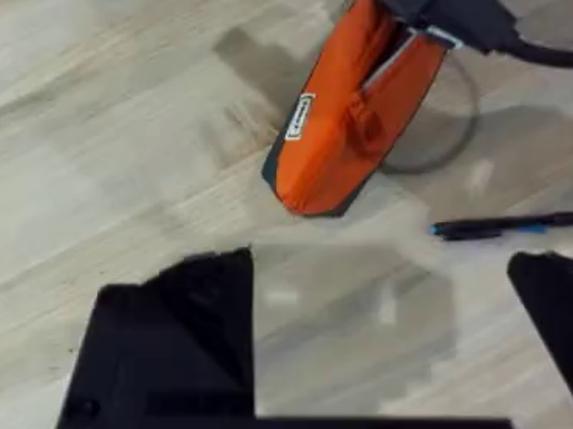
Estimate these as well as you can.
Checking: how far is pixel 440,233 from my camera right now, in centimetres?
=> Pixel 440,233 sits about 45.8 cm away.
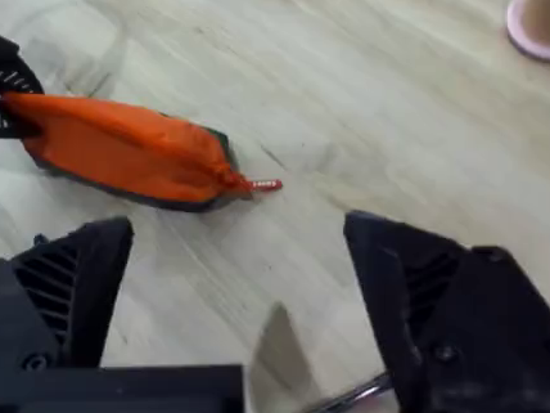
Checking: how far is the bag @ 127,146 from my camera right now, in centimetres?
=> The bag @ 127,146 sits about 38.6 cm away.
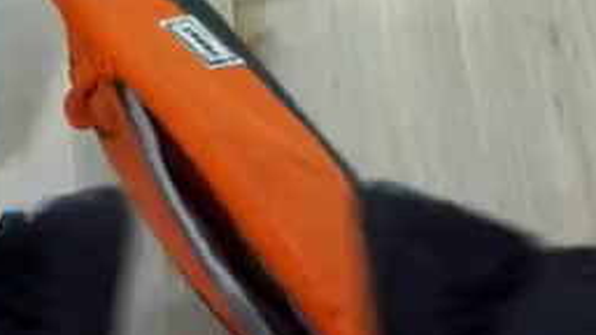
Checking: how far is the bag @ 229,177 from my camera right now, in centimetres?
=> The bag @ 229,177 sits about 30.8 cm away.
